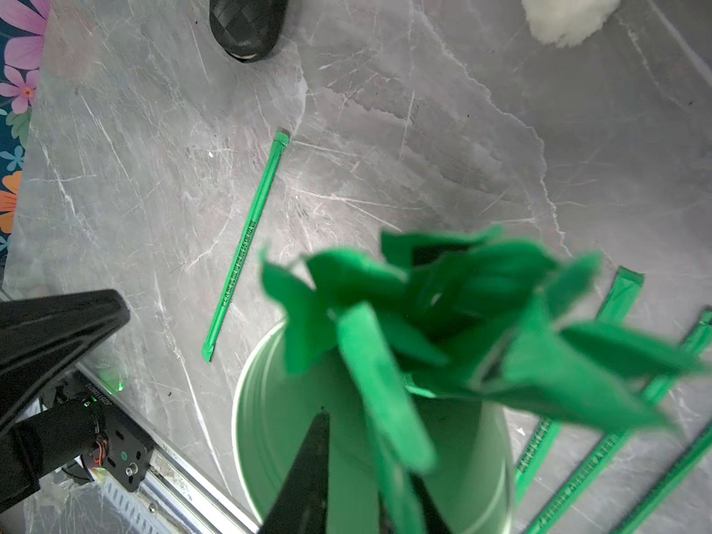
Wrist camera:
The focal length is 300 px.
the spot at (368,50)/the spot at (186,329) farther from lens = the spot at (186,329)
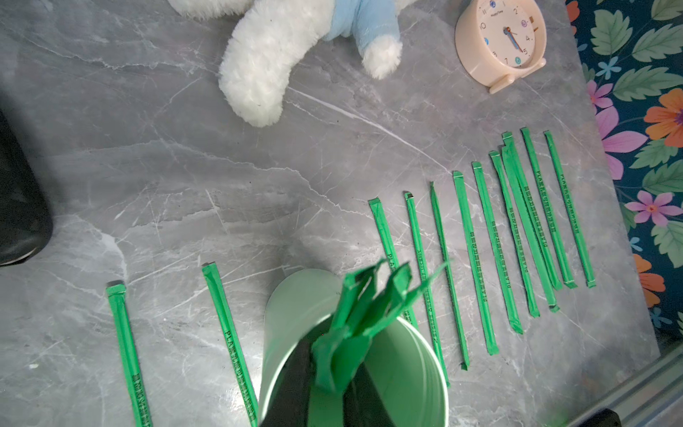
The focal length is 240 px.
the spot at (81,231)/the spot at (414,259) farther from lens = the spot at (414,259)
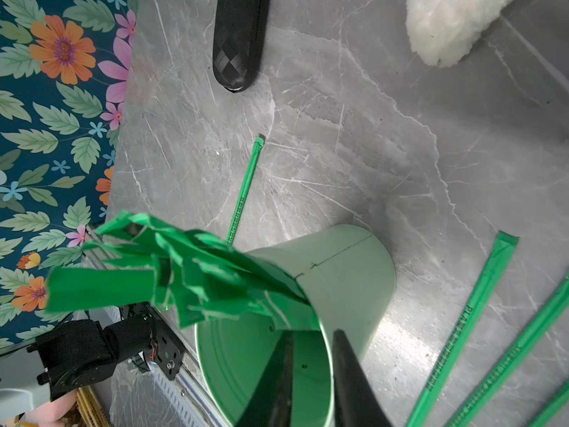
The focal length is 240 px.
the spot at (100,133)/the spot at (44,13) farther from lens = the spot at (100,133)
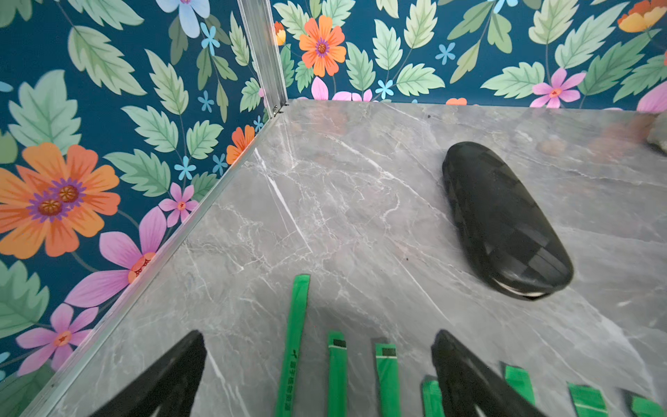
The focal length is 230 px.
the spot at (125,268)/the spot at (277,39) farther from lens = the spot at (277,39)
